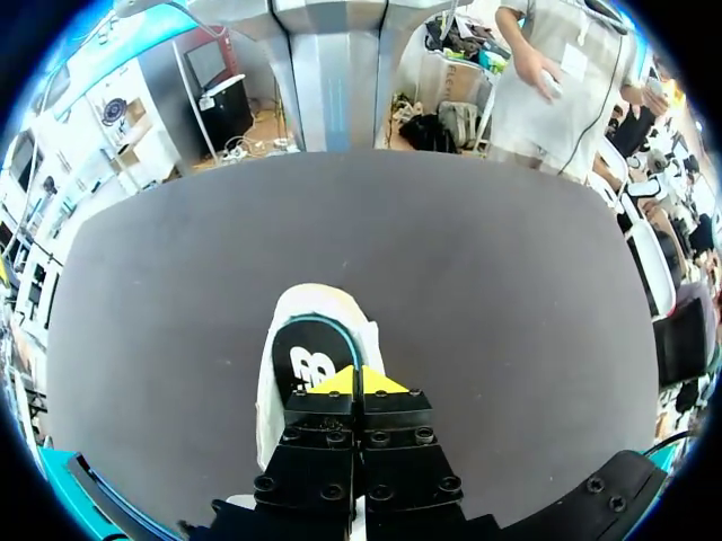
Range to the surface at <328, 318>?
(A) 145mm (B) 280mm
(A) 145mm
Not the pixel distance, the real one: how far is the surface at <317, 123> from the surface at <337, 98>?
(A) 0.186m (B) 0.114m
(B) 0.114m
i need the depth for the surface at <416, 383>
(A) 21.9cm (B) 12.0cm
(A) 21.9cm
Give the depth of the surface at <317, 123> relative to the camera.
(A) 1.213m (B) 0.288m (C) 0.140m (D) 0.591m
(D) 0.591m
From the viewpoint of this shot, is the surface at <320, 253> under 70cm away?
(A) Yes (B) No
(A) Yes
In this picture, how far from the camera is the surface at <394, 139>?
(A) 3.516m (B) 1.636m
(B) 1.636m
